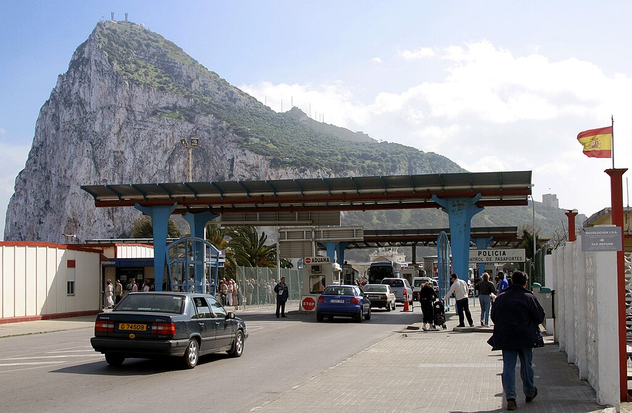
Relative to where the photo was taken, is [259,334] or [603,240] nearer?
[603,240]

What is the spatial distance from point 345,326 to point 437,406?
1779 cm

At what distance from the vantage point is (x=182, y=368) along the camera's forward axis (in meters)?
13.5

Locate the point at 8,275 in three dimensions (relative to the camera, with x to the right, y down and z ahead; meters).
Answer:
(-12.61, 2.84, 28.75)

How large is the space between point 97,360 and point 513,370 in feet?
30.6

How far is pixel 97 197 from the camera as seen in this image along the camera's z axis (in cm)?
3641

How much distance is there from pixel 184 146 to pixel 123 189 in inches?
598

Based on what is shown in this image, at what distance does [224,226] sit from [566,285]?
105 feet

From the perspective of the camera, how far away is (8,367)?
1380 centimetres

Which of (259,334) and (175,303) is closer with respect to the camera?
(175,303)

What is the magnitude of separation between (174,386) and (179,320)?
194 centimetres

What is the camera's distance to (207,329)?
14.0m

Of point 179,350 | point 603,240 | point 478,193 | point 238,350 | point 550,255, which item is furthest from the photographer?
point 478,193

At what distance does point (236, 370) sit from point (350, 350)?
483cm

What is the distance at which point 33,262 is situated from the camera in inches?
1204

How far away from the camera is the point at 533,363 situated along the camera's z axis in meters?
13.7

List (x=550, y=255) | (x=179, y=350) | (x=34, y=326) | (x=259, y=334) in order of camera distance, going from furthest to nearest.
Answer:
1. (x=34, y=326)
2. (x=259, y=334)
3. (x=550, y=255)
4. (x=179, y=350)

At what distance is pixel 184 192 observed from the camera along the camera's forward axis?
35656 millimetres

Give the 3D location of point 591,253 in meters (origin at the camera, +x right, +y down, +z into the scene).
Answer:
(3.62, 0.62, 9.19)

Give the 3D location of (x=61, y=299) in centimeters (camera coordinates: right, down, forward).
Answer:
(-1190, 433, 3272)

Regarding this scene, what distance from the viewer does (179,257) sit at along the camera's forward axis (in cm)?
3544

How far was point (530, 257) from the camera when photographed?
175ft

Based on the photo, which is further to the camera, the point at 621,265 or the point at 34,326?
the point at 34,326
